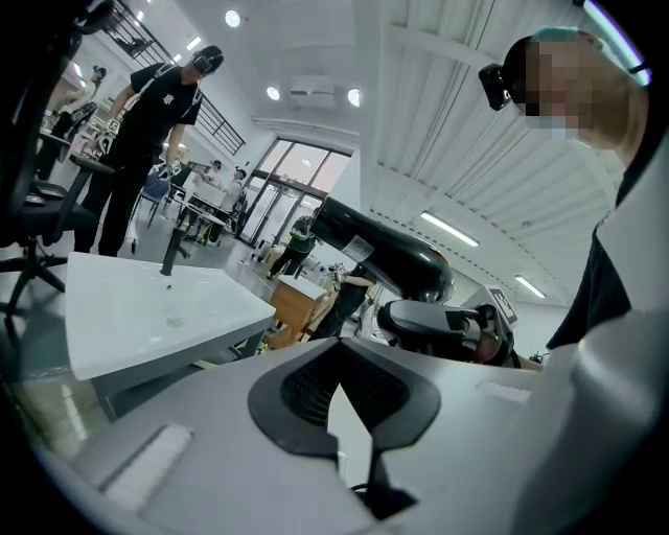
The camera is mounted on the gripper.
> Compared with the spot at pixel (292, 298), is the dryer seen at (387, 251) farther from the camera? (yes/no)
no
> between the spot at pixel (366, 167) and the spot at pixel (349, 181) which is further from camera
The spot at pixel (349, 181) is more distant.
> Say the depth of the spot at pixel (260, 139).
The depth is 15.3 feet.
> Compute the depth of the spot at pixel (270, 213) in camera coordinates.
Its depth is about 15.0 feet.
> Estimate how far from the lens the spot at pixel (291, 141) is.
15.8 feet from the camera.
> Under 7 feet from the camera, the spot at pixel (256, 202)? (yes/no)
no
> What is the distance between the spot at pixel (349, 181) and the dryer seen at (387, 251), measured point to point?
Around 14.8 feet, point to point.
